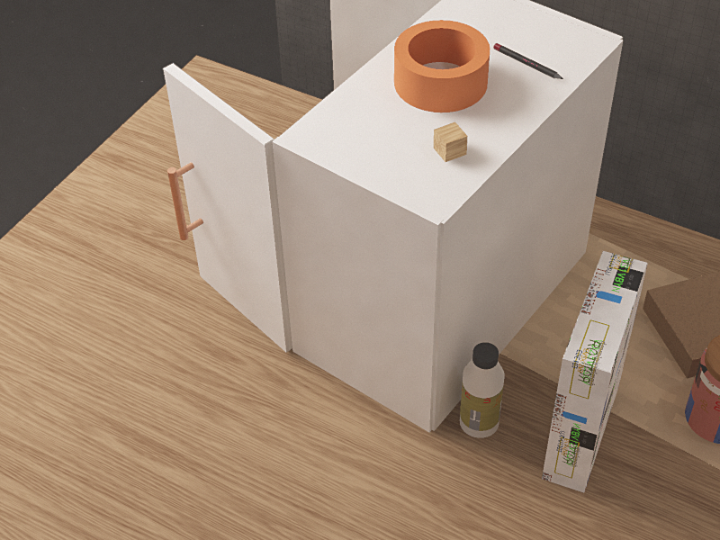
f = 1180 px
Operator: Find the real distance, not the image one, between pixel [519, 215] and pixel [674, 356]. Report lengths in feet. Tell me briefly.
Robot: distance from pixel [519, 215] to pixel [674, 356] is roughly 1 foot
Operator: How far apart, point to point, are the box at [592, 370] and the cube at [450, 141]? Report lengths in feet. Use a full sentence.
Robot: Between the box at [592, 370] and the cube at [450, 141], the distance is 1 foot.
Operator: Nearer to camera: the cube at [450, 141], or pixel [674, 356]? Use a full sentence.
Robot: Between the cube at [450, 141] and pixel [674, 356], the one more in the foreground is the cube at [450, 141].
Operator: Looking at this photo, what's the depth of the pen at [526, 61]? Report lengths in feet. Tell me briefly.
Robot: The pen at [526, 61] is at a depth of 4 feet.
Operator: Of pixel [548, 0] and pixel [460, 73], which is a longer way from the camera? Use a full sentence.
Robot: Comparing pixel [548, 0] with pixel [460, 73], the object at greater depth is pixel [548, 0].
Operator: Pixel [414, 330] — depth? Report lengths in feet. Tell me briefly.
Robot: Pixel [414, 330] has a depth from the camera of 4 feet.
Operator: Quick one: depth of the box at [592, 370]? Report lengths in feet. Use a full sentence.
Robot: The camera is separated from the box at [592, 370] by 4 feet.
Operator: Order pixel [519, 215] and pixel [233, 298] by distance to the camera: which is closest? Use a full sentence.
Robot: Between pixel [519, 215] and pixel [233, 298], the one closer to the camera is pixel [519, 215].
